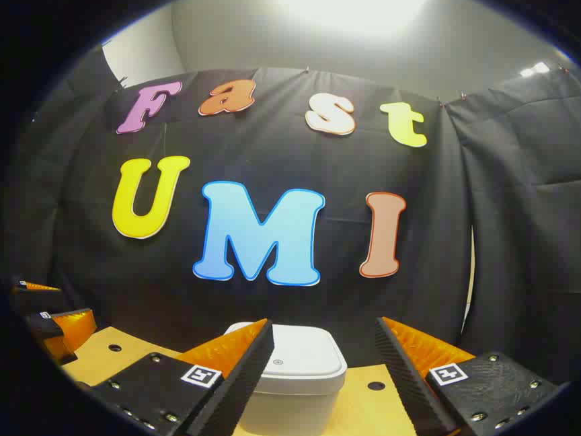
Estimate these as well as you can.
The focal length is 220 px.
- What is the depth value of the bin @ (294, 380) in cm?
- Roughly 19.9cm
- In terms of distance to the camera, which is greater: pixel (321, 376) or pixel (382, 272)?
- Pixel (382, 272)
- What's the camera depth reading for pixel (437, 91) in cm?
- Roughly 77.6cm
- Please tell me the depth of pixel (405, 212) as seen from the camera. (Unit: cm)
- Roughly 64.6cm
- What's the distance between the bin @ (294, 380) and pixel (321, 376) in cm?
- Roughly 3.7cm
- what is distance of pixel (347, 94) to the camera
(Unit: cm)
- Roughly 75.3cm
